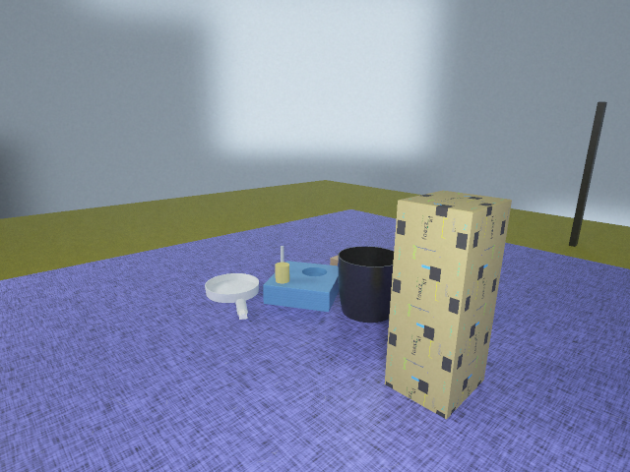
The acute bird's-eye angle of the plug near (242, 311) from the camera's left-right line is 76°.
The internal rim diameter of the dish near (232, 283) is 8.8 centimeters.
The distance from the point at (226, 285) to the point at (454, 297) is 43.4 centimeters.
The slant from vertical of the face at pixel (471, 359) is 0°.
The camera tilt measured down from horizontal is 16°.
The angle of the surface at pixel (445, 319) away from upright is 0°.
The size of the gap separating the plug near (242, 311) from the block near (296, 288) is 2.8 centimeters.
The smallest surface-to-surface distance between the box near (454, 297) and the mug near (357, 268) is 8.4 centimeters.
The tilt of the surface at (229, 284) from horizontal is 2°.
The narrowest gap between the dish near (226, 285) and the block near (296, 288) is 2.3 centimeters.
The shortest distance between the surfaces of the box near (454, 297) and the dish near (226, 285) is 28.2 centimeters.
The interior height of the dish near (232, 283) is 1.2 centimeters.
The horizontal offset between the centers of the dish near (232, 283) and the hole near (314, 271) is 14.1 centimeters.
